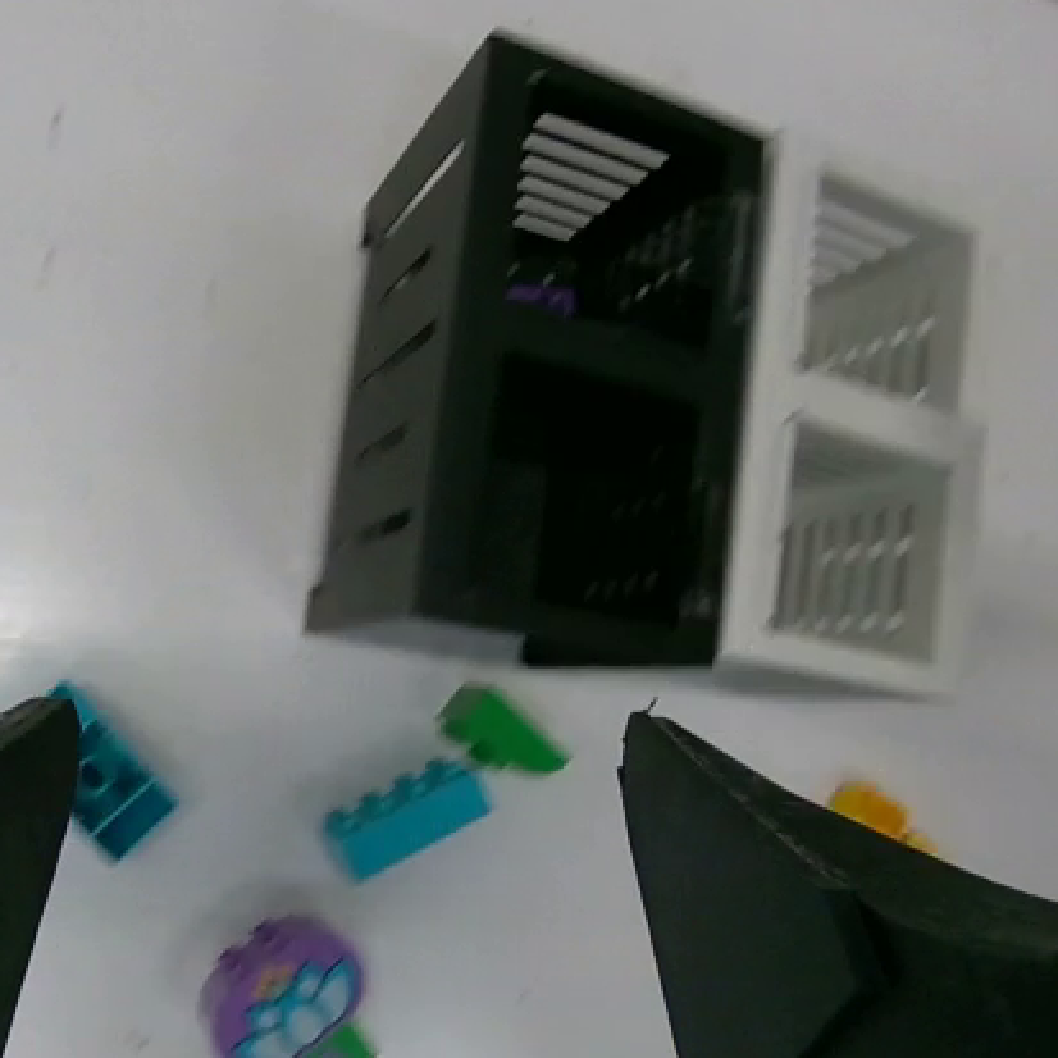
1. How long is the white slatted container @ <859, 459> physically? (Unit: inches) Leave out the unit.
7.3
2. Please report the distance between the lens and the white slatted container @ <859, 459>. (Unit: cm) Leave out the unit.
37.3
